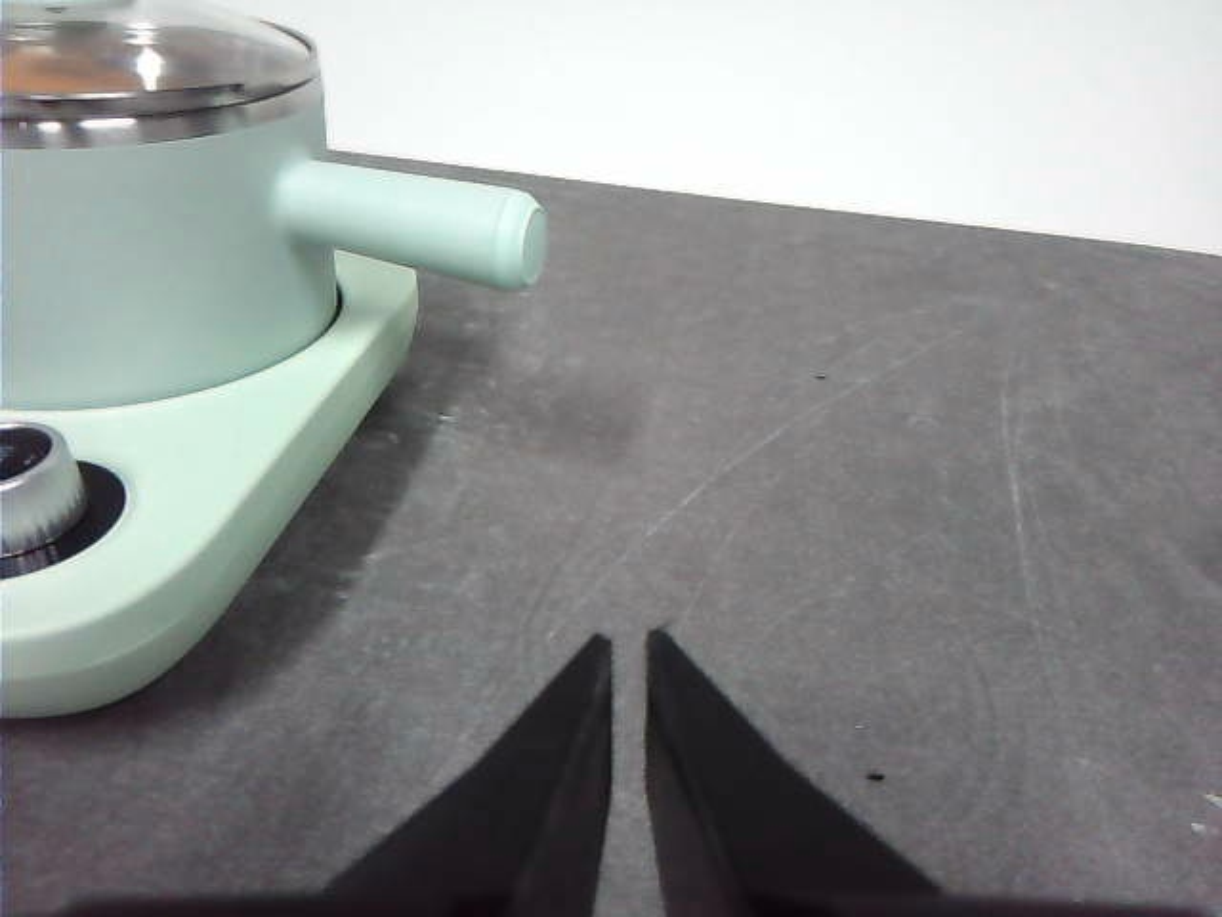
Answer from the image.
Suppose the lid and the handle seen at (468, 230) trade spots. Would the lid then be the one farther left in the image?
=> no
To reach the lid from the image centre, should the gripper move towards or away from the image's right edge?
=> away from
